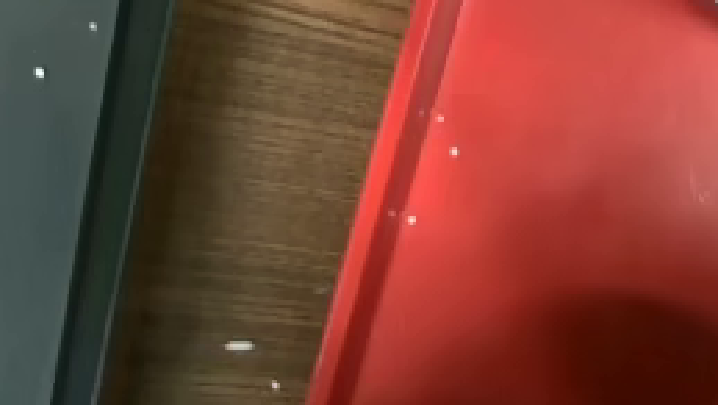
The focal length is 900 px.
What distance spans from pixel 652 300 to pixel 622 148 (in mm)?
45

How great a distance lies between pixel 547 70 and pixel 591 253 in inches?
2.00

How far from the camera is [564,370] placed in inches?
9.51

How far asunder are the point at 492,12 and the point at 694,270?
3.64 inches

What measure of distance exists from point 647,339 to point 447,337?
0.189 ft

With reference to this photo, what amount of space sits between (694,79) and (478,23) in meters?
0.06

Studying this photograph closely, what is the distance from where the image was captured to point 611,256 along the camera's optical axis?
0.23 m

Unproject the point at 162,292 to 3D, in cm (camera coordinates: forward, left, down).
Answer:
(21.5, 4.6, 2.1)

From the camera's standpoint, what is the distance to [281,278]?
219mm

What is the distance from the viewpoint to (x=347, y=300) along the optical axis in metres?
0.22

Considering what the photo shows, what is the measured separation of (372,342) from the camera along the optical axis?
22.9 centimetres

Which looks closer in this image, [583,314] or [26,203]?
[26,203]

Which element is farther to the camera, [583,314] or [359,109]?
[583,314]

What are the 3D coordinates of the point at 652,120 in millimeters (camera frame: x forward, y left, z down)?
(226, -75, -21)

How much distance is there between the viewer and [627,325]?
0.793 feet

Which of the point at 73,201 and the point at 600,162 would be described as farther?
the point at 600,162

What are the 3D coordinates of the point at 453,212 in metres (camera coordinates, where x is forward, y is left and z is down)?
(0.223, -0.024, 0.002)

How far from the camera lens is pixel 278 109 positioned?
208 mm

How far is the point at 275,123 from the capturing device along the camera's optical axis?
209 mm

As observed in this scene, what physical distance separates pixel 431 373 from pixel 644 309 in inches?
2.40

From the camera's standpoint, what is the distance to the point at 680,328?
245 millimetres
